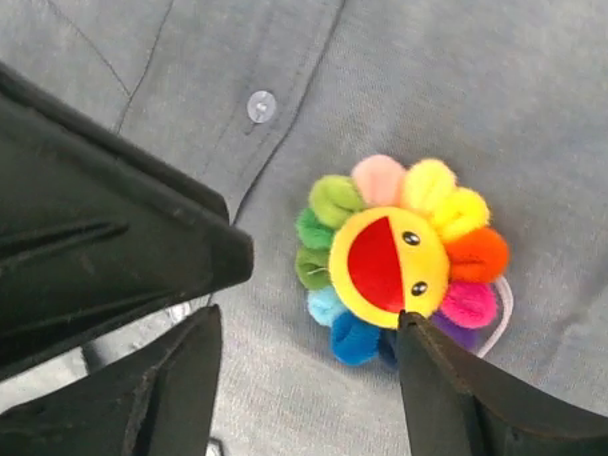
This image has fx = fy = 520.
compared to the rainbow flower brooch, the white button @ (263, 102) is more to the left in this shot.
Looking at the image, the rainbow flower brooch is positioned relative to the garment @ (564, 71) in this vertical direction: down.
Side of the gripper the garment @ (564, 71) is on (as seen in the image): right
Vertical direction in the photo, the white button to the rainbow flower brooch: down.
